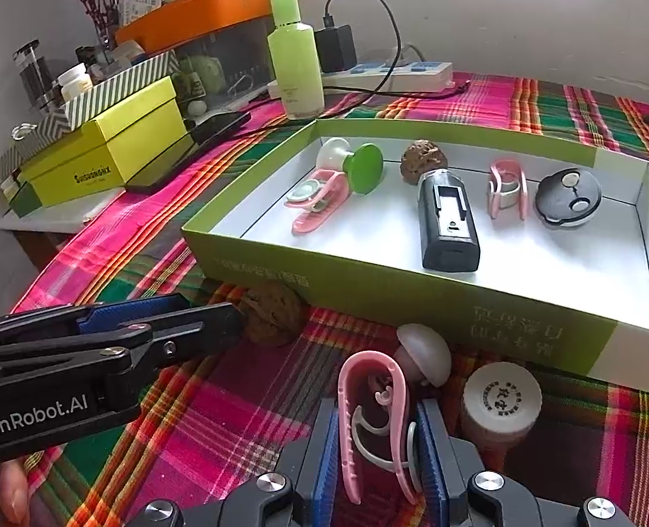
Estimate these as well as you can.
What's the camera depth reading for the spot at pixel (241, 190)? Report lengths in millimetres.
227 millimetres
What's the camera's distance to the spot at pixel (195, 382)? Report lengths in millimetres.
162 millimetres
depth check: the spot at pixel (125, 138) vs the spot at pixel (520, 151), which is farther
the spot at pixel (125, 138)
